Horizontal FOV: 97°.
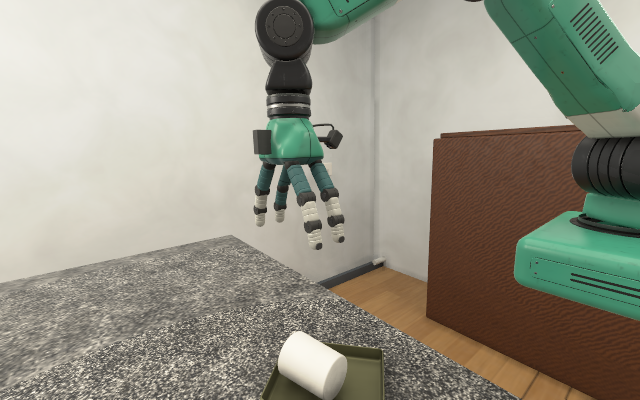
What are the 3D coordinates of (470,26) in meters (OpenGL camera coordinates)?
(1.019, 1.175, -1.919)

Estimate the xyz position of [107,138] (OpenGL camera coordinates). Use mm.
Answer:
(-1085, 314, -1447)

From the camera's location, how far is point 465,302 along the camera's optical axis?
1704 millimetres

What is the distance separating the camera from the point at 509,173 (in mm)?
1436

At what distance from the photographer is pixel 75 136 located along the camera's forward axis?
4.494 ft

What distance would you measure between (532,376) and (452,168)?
1.136 meters

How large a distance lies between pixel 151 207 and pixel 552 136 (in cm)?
206.1

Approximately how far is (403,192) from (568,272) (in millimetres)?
2173

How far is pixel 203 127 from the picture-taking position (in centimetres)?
172.8

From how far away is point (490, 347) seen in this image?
1.623 m

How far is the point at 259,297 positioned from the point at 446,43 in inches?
86.37

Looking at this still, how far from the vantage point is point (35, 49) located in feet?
4.110

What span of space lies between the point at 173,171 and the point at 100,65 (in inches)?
23.75

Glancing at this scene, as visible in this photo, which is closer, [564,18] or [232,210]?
[564,18]

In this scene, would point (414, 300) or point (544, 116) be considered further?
point (414, 300)

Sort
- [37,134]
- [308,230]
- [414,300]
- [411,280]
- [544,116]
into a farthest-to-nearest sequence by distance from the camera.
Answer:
[411,280]
[414,300]
[544,116]
[37,134]
[308,230]

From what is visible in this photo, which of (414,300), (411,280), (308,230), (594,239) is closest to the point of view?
(308,230)

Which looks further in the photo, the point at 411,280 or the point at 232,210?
the point at 411,280

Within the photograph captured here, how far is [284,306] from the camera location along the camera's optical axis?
2.311ft

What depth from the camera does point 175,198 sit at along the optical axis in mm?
1678

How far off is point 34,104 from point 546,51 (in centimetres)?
183.4

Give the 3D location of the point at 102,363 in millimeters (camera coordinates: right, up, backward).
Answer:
(-405, -305, -528)

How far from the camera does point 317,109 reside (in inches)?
88.22
